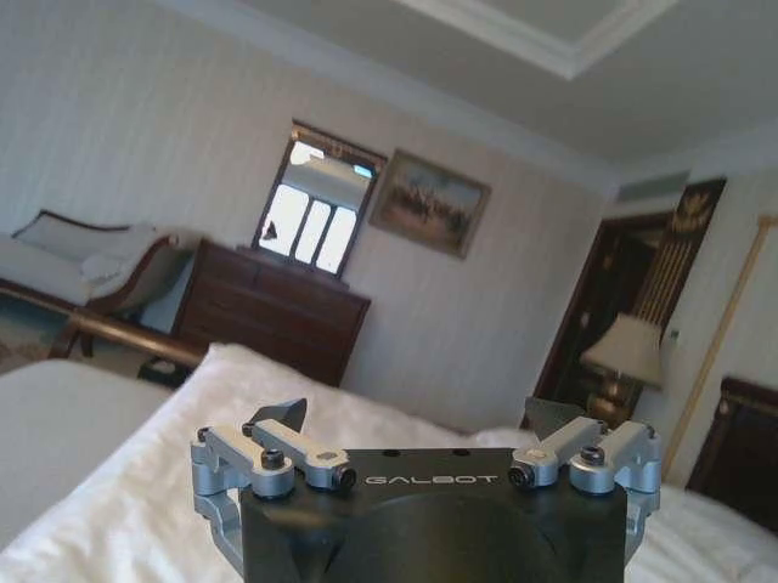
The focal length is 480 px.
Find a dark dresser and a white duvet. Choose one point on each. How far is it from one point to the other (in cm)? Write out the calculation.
Dark dresser: at (300, 318), depth ≈ 318.0 cm
White duvet: at (128, 525), depth ≈ 65.5 cm
Gap in the image plane ≈ 29.6 cm
Depth gap = 318.0 - 65.5 = 252.5 cm
Total distance = √(gap in the image plane² + depth gap²) = √(29.6² + 252.5²) = 254.2 cm
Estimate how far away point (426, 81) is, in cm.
347.6
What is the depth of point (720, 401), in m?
2.140
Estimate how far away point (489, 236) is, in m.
3.774
